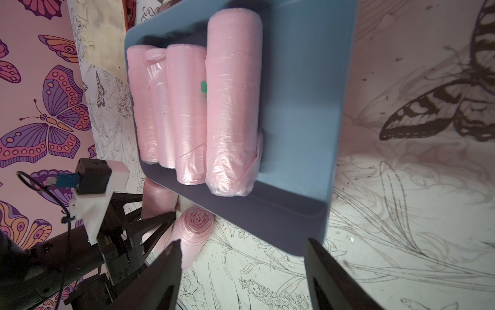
[request] By how much, and which way, is the blue-grey storage box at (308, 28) off to the side of the gripper, in meters? Number only. Use signs: + is right.
[reply] +0.048
[request] Gripper needs to face the roll at (234, 138). What's the shift across and up/down, in meters? Number only. Use signs: + is right and up.
[reply] [-0.009, +0.032]
[request] how far do the fingers have to go forward to get to the blue-grey storage box
[meters] Number only.
[reply] 0.095
[request] Determine if the end effector, advanced 0.1 metres along its pointing direction, would still be short of the roll at (234, 138). Answer yes or no.
[reply] no
[request] How far vertically does the blue-grey storage box sit from the gripper's forward line, in the gripper's own frame, in meters? Number only. Use signs: + is up.
[reply] +0.107
